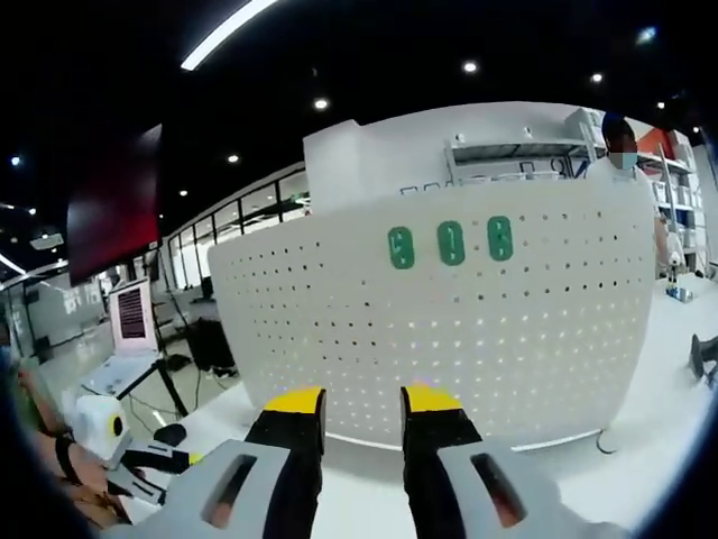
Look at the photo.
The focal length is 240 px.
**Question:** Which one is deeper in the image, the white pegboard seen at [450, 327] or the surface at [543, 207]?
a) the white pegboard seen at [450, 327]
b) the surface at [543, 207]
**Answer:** a

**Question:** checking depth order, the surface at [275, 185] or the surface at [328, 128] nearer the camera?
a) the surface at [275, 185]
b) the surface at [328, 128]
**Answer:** b

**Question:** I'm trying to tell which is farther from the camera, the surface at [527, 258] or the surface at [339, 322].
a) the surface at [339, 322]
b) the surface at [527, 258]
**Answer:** a

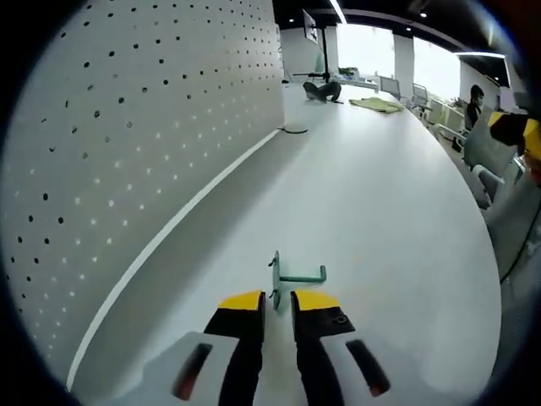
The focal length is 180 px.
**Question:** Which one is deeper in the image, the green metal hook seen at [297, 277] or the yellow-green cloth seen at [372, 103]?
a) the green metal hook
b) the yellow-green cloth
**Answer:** b

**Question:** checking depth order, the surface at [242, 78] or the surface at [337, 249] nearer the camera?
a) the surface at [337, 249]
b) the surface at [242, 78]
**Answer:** a

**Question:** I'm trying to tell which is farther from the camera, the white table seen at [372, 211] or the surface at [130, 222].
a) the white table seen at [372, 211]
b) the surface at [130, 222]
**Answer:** a

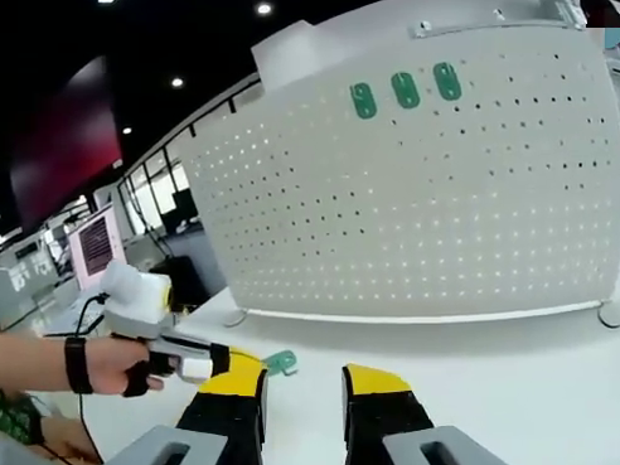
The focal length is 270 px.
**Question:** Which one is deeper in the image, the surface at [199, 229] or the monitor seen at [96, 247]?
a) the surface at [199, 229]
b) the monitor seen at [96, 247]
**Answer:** a

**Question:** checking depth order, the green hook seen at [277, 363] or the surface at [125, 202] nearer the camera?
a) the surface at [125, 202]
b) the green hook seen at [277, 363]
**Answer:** b

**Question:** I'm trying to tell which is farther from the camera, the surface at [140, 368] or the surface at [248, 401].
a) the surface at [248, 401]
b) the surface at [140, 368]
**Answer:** b

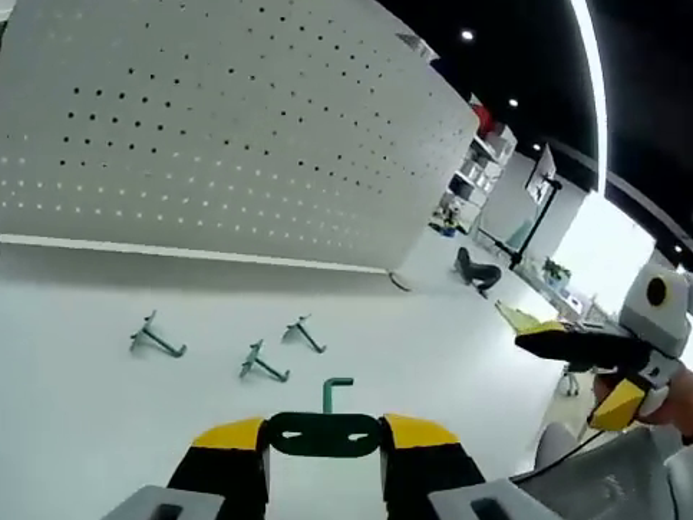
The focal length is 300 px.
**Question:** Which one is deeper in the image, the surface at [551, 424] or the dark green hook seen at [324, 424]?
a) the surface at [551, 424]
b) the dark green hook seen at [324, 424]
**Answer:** a

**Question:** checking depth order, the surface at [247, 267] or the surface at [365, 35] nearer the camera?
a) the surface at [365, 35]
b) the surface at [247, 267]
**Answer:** a

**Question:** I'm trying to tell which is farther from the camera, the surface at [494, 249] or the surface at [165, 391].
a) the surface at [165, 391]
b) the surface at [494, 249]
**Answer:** b

